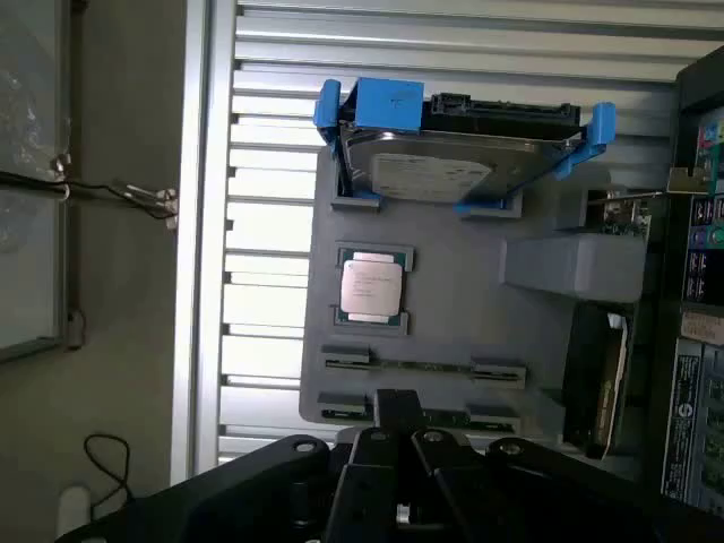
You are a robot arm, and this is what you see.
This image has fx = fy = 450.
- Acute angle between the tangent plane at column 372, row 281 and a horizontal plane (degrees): 2°
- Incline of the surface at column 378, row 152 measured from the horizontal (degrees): 87°
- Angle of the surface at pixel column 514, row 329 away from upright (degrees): 90°
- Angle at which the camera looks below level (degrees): 88°
